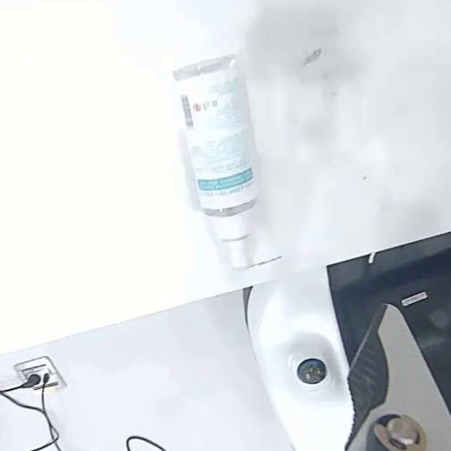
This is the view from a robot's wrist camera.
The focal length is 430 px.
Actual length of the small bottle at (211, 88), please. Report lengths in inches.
5.5 inches
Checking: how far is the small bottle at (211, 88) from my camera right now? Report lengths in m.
0.249 meters
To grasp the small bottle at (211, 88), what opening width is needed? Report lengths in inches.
1.5 inches
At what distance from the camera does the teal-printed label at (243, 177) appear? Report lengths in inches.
10.9 inches
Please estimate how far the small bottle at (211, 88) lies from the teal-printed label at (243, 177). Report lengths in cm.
5.8 centimeters
